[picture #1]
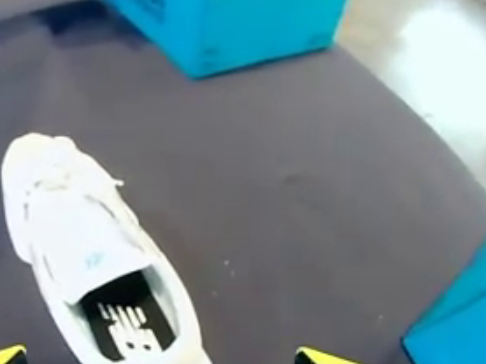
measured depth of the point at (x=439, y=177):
50.4 cm
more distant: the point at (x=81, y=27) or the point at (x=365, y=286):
the point at (x=81, y=27)
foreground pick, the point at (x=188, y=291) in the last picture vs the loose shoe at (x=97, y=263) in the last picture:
the loose shoe at (x=97, y=263) in the last picture
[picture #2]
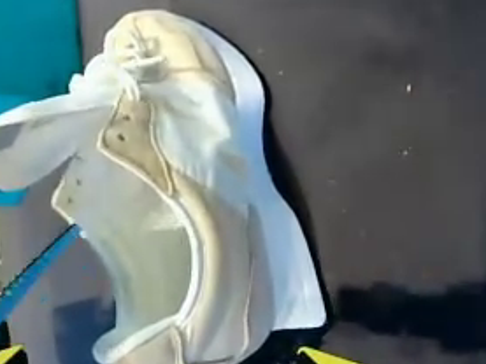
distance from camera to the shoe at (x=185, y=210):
16.5 cm
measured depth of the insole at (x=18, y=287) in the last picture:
15.0 cm
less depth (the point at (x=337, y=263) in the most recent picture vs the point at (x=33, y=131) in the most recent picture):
the point at (x=33, y=131) in the most recent picture
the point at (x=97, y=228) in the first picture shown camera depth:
23.6 cm
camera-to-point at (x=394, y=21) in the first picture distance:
298.9 cm
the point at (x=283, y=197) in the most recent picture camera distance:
23.4 cm
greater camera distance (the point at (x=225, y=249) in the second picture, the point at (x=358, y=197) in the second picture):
the point at (x=358, y=197) in the second picture
